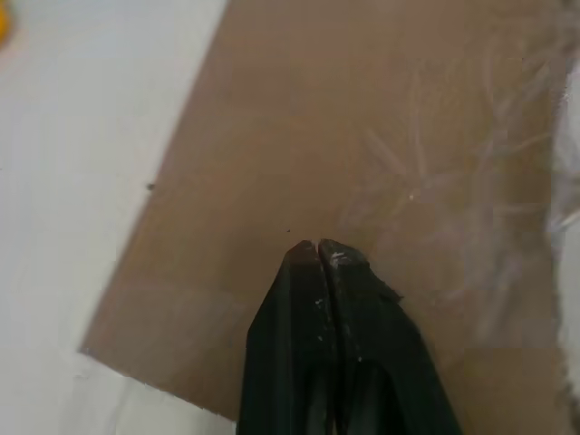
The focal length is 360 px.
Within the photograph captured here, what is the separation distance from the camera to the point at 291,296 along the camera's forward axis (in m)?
0.070

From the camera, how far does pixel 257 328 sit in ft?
0.225

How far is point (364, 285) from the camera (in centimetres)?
7.2

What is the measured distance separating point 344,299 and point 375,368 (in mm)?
14

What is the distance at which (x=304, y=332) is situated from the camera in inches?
2.47

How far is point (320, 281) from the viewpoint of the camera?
7.4cm

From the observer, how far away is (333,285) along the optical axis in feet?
0.239

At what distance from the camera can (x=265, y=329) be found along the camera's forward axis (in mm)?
67

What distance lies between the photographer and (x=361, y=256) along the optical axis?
0.086m

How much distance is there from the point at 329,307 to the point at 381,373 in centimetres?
1.5

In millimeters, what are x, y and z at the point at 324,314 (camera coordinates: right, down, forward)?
(7, 17, 66)

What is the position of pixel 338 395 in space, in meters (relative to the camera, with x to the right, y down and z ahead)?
(0.009, 0.031, 0.062)

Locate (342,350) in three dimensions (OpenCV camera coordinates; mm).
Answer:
(9, 22, 62)

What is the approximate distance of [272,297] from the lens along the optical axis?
0.243 feet
